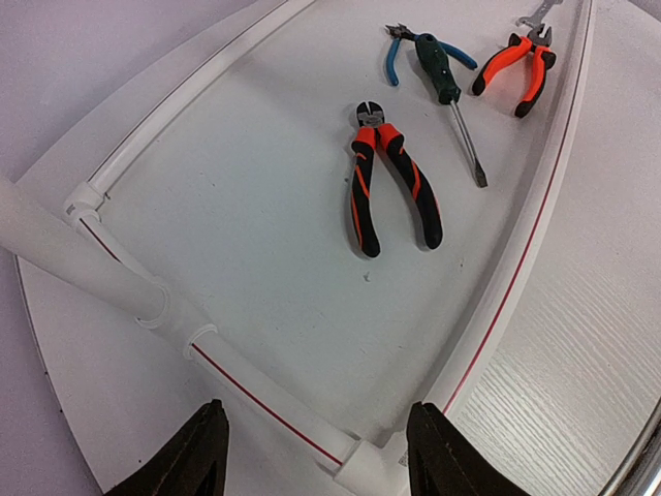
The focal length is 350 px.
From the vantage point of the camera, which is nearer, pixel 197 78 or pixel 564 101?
pixel 564 101

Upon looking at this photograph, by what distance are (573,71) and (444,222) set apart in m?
0.296

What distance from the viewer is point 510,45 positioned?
0.333m

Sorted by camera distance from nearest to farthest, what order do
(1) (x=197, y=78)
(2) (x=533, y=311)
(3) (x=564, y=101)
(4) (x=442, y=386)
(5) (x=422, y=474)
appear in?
(5) (x=422, y=474) < (4) (x=442, y=386) < (2) (x=533, y=311) < (3) (x=564, y=101) < (1) (x=197, y=78)

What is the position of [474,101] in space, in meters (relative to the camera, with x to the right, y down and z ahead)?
(0.158, -0.144, 0.320)

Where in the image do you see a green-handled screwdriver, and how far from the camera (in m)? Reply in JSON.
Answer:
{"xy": [454, 93], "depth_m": 0.311}

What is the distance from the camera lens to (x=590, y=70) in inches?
12.84

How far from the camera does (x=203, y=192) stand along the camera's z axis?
0.317m

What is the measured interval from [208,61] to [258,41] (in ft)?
0.261

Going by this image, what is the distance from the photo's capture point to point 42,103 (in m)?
0.370

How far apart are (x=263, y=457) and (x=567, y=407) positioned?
221 mm

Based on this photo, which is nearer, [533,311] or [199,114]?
[533,311]

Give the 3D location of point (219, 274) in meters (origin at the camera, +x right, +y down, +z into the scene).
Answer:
(-0.082, 0.025, 0.279)

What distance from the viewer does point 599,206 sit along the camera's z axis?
0.827 feet

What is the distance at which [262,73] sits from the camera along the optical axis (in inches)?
15.01

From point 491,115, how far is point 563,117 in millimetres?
88

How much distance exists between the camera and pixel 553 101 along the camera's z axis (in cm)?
30.9

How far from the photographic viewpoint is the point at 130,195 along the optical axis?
33.3 centimetres
